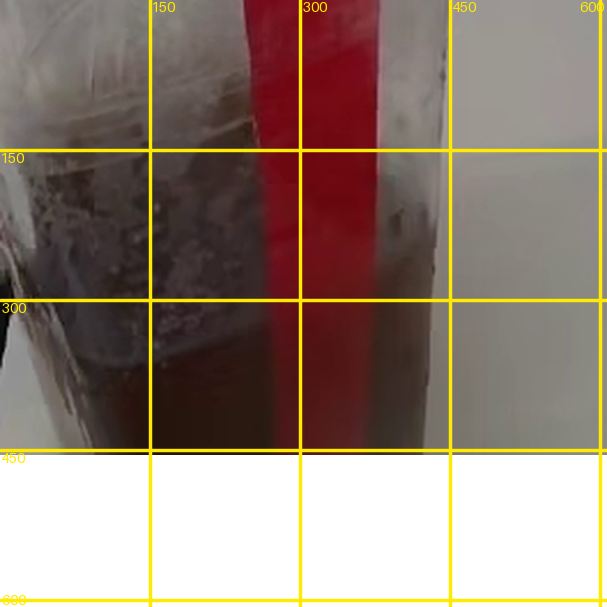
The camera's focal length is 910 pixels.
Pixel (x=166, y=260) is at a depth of 8.5 cm.
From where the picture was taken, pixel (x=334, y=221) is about 9.1 cm away.
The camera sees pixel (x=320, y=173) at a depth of 8.7 cm.
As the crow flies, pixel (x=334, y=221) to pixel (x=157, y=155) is 2.0 cm.
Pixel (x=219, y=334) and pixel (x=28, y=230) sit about 2.2 cm from each other.
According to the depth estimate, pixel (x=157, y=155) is 8.0 cm from the camera.
